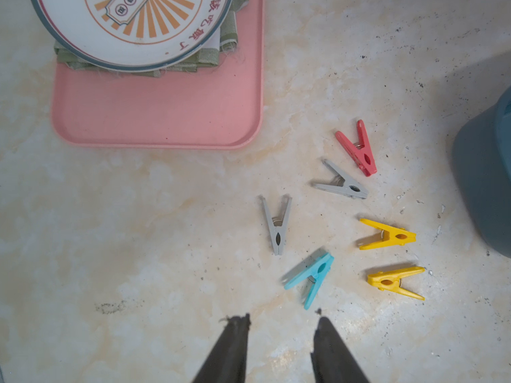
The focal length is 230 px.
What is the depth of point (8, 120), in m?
0.244
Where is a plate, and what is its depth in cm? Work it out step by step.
Pixel: (131, 25)
Edge pixels: (45, 26), (219, 26)
Size in pixels = 219 - 45 = 174 px
True size ≈ 16.1 cm
Distance = focal length · true size / size in pixels = 230 · 16.1 / 174 = 21.3 cm
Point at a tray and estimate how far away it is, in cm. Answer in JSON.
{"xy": [201, 109], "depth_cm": 24.4}
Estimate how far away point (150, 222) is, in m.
0.235
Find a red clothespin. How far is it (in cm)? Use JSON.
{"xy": [360, 153], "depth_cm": 23.2}
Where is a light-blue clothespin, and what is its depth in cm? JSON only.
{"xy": [317, 269], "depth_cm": 22.6}
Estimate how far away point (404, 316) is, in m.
0.227
